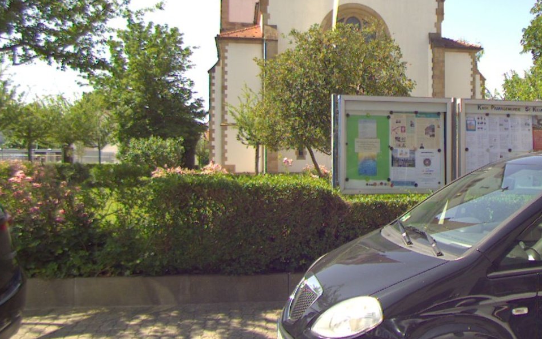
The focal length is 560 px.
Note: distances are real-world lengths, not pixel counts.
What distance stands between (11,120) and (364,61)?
21.5m

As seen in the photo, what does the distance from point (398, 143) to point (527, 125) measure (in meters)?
1.61

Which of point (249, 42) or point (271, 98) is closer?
point (271, 98)

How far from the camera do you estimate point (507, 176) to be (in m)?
3.39

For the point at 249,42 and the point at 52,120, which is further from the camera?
the point at 249,42

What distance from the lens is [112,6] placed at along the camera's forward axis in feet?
23.8

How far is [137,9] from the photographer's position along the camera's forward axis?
24.4ft

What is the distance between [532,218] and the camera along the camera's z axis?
2743 millimetres

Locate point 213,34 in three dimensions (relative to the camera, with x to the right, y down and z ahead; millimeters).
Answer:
(-3491, -8166, 35620)

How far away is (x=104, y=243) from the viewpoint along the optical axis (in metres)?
5.86

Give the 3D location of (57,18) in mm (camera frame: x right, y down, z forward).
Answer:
(-2380, -1651, 6686)

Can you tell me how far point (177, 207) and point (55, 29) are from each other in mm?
2800

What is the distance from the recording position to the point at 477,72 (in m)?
37.3

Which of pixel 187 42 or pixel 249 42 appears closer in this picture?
pixel 249 42

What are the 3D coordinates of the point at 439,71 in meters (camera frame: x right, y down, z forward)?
(11.18, -6.26, 35.82)

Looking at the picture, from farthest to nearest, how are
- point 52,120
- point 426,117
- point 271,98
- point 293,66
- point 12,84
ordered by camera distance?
point 52,120 > point 12,84 > point 271,98 > point 293,66 > point 426,117

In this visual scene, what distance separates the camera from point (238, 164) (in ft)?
119

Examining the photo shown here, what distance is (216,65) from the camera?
36.2 meters

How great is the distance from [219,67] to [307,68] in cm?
2055

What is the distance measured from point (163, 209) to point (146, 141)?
1165 inches

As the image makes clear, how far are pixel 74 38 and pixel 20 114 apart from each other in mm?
24057

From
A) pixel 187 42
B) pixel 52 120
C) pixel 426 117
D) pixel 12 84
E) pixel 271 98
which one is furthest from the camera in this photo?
pixel 187 42

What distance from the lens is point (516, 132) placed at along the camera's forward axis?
6272 mm
